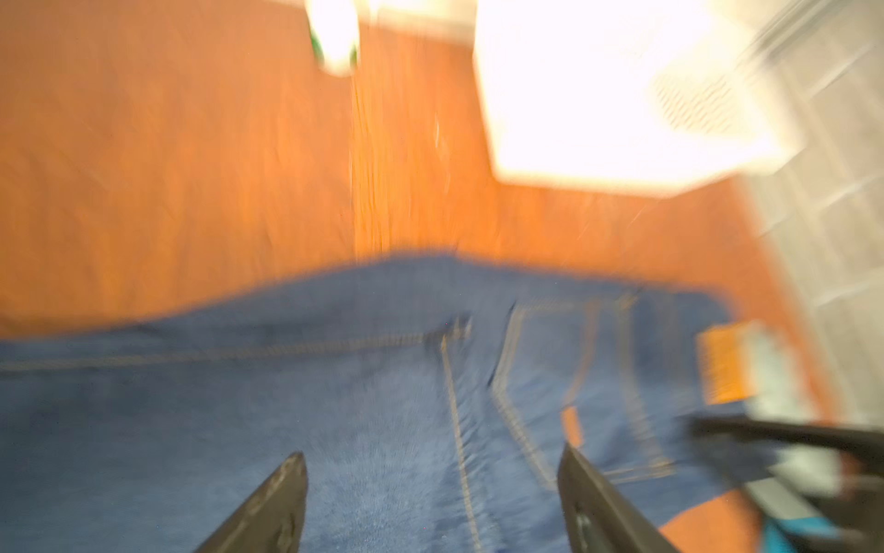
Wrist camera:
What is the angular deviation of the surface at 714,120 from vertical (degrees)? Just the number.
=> 11
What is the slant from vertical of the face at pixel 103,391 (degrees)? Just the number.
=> 87
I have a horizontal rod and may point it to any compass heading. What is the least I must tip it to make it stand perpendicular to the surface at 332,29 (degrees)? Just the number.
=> 82
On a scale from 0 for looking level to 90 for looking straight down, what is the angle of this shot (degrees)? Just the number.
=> 62
